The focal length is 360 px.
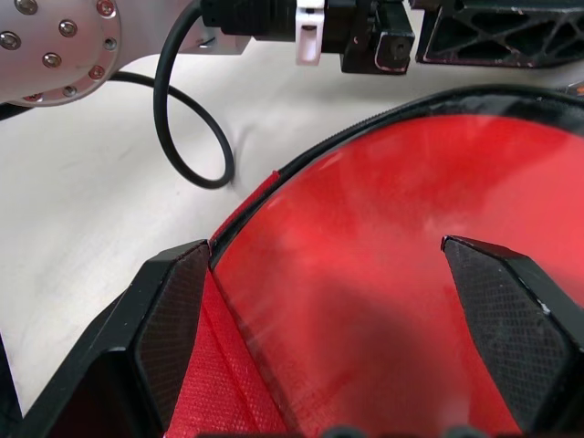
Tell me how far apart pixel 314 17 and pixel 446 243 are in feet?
0.295

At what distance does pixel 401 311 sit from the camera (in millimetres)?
128

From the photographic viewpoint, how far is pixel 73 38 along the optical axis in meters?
0.135

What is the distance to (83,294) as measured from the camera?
21.4 centimetres

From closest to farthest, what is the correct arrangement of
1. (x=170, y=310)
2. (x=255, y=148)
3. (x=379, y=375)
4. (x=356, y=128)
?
(x=170, y=310) → (x=379, y=375) → (x=356, y=128) → (x=255, y=148)

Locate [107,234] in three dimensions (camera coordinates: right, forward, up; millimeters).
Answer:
(-121, 240, -10)

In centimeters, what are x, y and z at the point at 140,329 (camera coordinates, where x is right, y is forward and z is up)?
(-2.6, 6.2, -1.9)

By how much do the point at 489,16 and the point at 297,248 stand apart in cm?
10.9

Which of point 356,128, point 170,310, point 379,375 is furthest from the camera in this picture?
point 356,128

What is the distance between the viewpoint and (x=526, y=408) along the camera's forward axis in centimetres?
6.7

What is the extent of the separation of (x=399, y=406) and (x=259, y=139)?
177 millimetres

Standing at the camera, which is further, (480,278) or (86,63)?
(86,63)

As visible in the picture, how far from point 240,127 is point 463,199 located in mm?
157

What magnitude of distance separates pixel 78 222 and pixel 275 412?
215 mm

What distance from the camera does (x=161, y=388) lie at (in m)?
0.068

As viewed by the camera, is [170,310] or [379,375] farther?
[379,375]

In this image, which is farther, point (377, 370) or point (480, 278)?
point (377, 370)

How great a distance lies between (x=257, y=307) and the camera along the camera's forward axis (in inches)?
5.32

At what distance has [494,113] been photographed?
0.151 m

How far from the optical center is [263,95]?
260 mm

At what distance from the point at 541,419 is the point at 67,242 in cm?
27.1

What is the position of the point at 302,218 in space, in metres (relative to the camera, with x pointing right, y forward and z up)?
(0.006, 0.152, 0.000)

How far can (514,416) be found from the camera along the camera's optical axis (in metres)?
0.070
